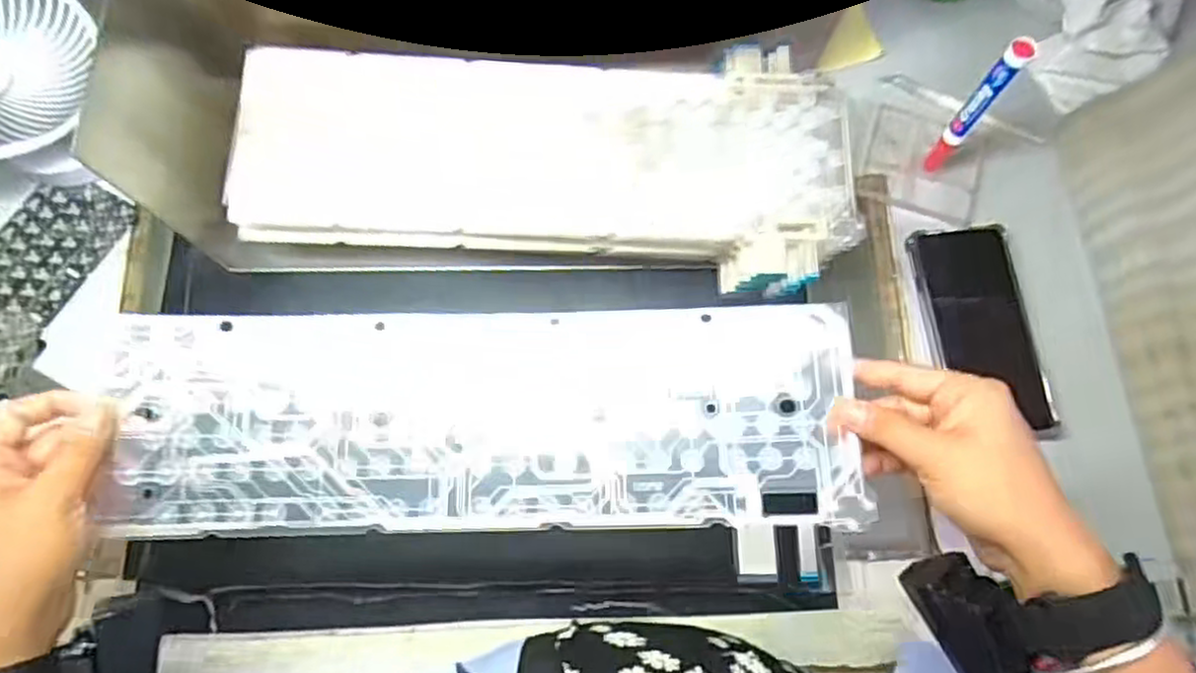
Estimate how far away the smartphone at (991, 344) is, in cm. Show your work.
Opposite edges: (978, 226), (1041, 438)
True size across the line of sight ~ 17.0 cm
Size in pixels = sqrt((1041 - 978)**2 + (438 - 226)**2) = 221 px
Focal length ~ 690 px
Depth = focal length * true size / size in pixels = 690 * 17.0 / 221 = 53.1 cm
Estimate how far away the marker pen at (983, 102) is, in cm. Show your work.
Opposite edges: (1033, 38), (923, 169)
True size across the line of sight ~ 12.4 cm
Size in pixels = sqrt((1033 - 923)**2 + (169 - 38)**2) = 171 px
Depth = focal length * true size / size in pixels = 690 * 12.4 / 171 = 50.0 cm
